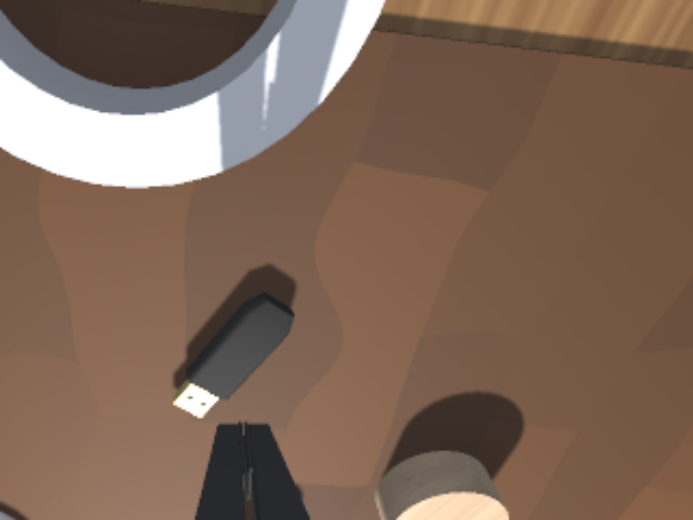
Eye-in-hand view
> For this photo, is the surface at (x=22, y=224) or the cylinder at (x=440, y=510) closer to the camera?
That would be the surface at (x=22, y=224).
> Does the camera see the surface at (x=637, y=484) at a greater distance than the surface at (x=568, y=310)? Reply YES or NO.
YES.
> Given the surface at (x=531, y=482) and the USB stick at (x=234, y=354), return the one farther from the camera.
The surface at (x=531, y=482) is further.
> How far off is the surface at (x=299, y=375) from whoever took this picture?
I'd estimate 0.204m.
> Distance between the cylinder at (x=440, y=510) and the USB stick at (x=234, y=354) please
0.100m or so.
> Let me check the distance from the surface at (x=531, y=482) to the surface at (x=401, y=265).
It comes to 0.122m.
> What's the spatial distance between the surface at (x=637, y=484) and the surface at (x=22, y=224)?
0.255m
